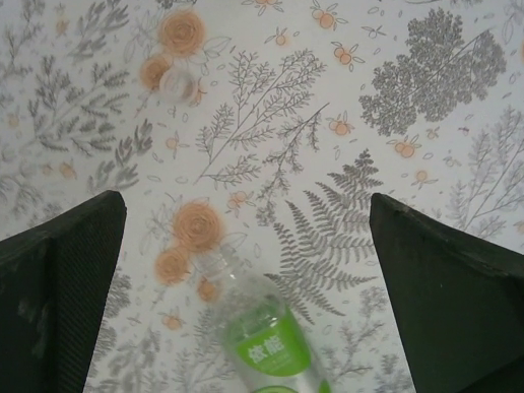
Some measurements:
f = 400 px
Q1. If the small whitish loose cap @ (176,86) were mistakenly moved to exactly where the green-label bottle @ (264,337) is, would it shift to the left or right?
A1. Right.

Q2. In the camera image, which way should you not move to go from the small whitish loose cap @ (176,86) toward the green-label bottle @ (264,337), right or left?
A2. Left.

